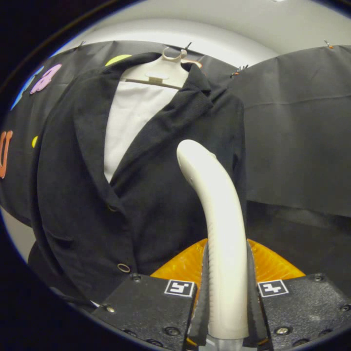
How far away from the viewer does the round button located at x=123, y=268 sit?
(A) 0.089 metres
(B) 0.191 metres
(C) 0.408 metres
(D) 0.874 metres
(B) 0.191 metres
camera distance: the point at x=273, y=113 less than the point at x=187, y=190?
(A) No
(B) Yes
(A) No
Would the point at x=151, y=261 be more than 0.4 metres from the camera in this shot?
(A) Yes
(B) No
(B) No
Give me the range from the camera to the point at x=153, y=74.
(A) 0.229 metres
(B) 0.040 metres
(C) 0.128 metres
(D) 0.072 metres
(A) 0.229 metres
How far is the plain white shirt located at x=129, y=121 from me, looking through this camera?
(A) 0.363 metres
(B) 1.058 metres
(C) 0.620 metres
(D) 0.213 metres
(D) 0.213 metres
